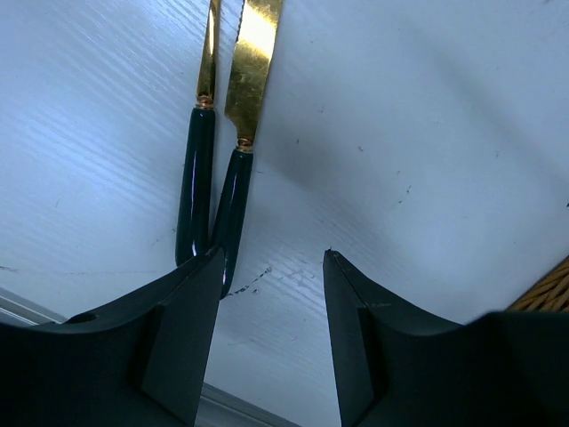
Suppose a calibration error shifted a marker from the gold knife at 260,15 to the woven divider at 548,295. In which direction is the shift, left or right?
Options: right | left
right
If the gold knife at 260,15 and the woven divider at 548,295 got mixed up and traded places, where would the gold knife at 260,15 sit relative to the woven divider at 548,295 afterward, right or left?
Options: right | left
right
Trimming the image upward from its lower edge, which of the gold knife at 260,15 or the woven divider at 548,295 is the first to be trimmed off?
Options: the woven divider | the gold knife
the woven divider
